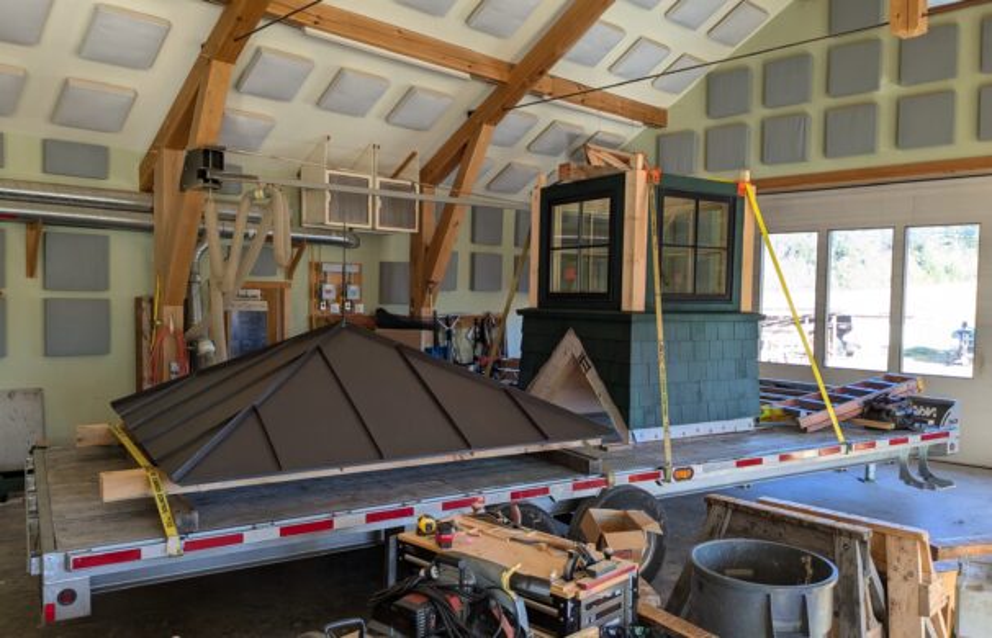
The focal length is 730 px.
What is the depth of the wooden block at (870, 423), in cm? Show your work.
Edge pixels: (850, 421), (895, 427)
Real size ≈ 38.2 cm
Size in pixels = √((895 - 850)² + (427 - 421)²) = 45 px
Distance = focal length × real size / size in pixels = 730 × 38.2 / 45 = 619.7 cm
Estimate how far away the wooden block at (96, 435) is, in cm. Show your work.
Edge pixels: (75, 438), (115, 436)
Real size ≈ 26.3 cm
Size in pixels = √((115 - 75)² + (438 - 436)²) = 40 px
Distance = focal length × real size / size in pixels = 730 × 26.3 / 40 = 480.0 cm
